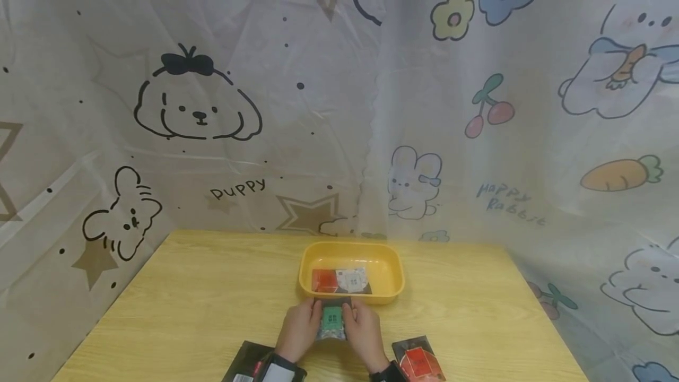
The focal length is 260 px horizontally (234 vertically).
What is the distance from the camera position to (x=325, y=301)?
526 millimetres

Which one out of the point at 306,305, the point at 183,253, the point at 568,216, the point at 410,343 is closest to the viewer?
the point at 306,305

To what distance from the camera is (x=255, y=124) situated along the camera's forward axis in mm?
538

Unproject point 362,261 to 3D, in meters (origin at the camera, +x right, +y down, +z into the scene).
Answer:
(0.045, 0.206, 0.697)

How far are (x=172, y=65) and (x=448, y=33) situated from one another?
46.0 cm

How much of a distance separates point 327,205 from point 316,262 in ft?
0.540

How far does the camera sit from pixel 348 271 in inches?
27.05

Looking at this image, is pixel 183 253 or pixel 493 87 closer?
pixel 493 87

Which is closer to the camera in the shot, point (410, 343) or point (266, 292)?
point (410, 343)

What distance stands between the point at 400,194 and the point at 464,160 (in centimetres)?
18.1

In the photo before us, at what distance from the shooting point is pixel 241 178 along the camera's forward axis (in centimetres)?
64.3

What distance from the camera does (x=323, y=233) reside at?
78.8 centimetres

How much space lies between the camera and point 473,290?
0.674 metres

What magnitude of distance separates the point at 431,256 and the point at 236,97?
2.180 feet

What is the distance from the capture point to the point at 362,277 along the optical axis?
0.674m

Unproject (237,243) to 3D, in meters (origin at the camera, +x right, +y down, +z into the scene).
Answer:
(-0.314, 0.168, 0.764)

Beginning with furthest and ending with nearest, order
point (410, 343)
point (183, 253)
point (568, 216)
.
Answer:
point (183, 253)
point (568, 216)
point (410, 343)

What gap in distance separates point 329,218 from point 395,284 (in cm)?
25.7

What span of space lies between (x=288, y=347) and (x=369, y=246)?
339 millimetres

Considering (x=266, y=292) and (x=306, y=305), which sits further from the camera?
(x=266, y=292)

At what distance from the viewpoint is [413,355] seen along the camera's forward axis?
0.536 m

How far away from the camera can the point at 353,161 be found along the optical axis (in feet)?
1.948

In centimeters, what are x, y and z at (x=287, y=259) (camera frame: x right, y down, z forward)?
(-16.2, 21.0, 73.1)
